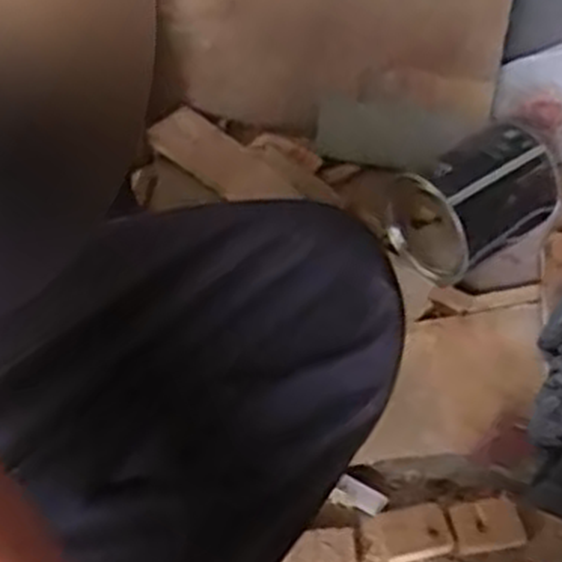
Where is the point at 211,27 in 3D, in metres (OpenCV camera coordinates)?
(-0.064, -0.238, 0.939)

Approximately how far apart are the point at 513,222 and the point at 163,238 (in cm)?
45.9

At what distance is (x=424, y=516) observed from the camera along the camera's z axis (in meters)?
0.71

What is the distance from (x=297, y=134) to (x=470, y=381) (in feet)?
1.06

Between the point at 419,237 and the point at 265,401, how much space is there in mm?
463

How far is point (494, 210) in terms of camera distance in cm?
83.3

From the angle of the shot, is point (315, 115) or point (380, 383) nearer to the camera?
point (380, 383)

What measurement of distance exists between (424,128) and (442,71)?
6.1cm

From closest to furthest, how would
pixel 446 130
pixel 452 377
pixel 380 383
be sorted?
1. pixel 380 383
2. pixel 452 377
3. pixel 446 130

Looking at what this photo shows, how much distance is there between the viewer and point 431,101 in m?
0.93

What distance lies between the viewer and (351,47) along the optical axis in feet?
3.00

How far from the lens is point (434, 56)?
3.038ft

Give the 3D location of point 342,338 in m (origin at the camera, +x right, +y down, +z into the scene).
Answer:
(0.029, 0.027, 0.432)

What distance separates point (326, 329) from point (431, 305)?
0.44m

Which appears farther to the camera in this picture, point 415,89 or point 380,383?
point 415,89

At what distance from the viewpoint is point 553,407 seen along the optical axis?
0.63 m

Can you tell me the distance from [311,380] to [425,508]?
324mm

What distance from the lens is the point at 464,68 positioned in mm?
929

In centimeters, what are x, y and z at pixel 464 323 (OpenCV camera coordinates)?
(16.7, 3.9, 84.2)

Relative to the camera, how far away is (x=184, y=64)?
969 mm

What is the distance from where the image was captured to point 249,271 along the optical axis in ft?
1.46

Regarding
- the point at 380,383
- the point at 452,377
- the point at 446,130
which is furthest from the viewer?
the point at 446,130
